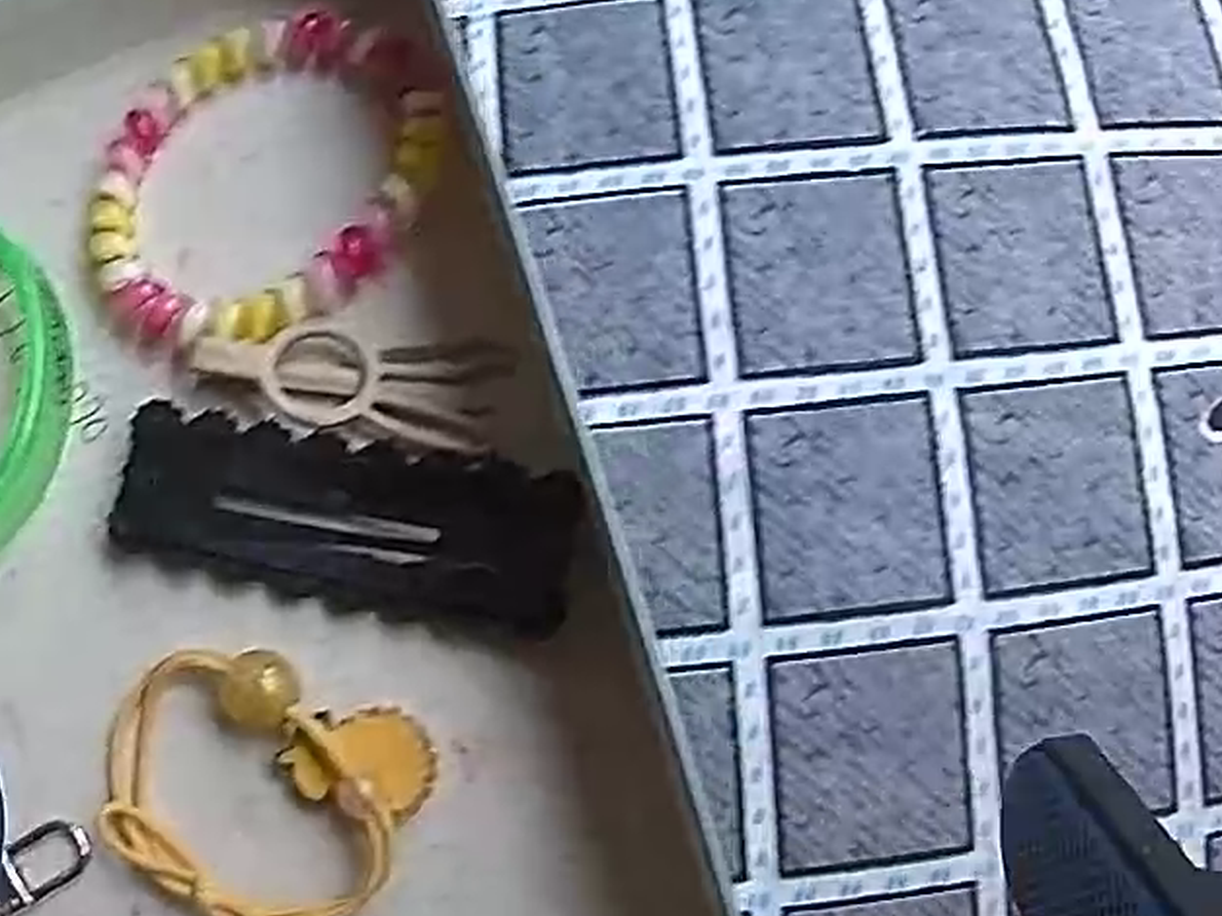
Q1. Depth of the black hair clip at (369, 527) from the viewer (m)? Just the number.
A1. 0.204

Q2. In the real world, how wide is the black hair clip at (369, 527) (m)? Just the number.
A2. 0.026

